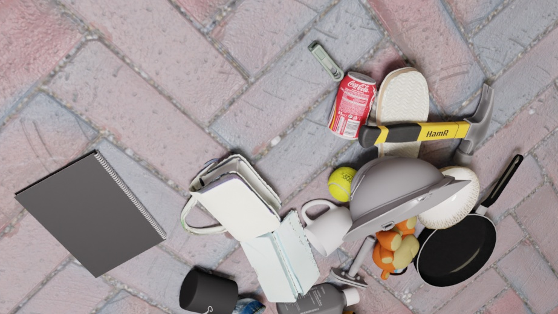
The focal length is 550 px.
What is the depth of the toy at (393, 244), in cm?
116.0
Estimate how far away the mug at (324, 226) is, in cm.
109.2
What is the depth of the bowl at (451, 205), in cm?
114.6
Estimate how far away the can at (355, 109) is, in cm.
96.5
